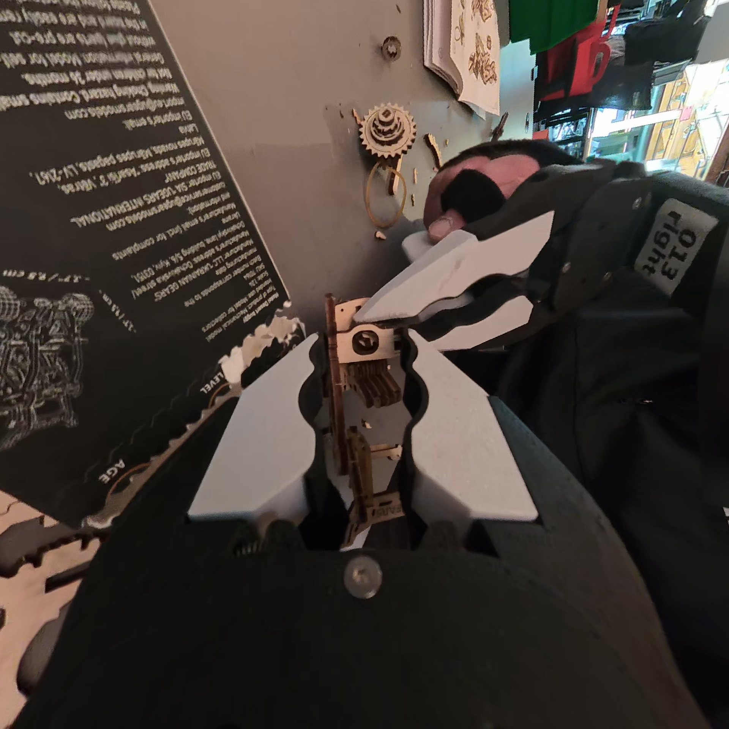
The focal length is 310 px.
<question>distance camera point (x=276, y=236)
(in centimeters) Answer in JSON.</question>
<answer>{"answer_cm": 14.8}</answer>
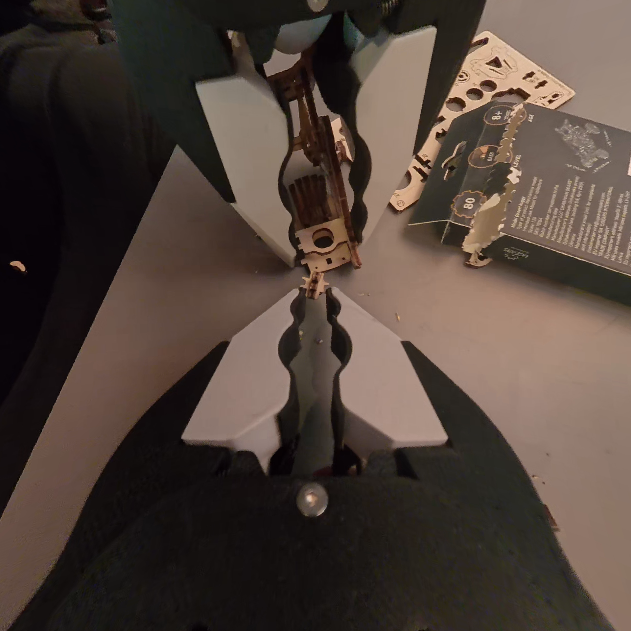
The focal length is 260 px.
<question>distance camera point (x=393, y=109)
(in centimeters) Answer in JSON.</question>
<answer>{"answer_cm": 9.3}</answer>
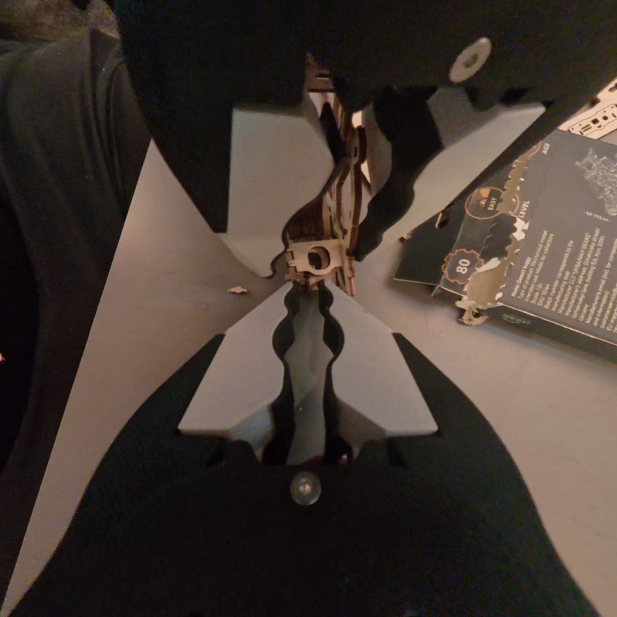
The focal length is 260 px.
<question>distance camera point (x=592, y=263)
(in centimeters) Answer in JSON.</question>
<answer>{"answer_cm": 11.9}</answer>
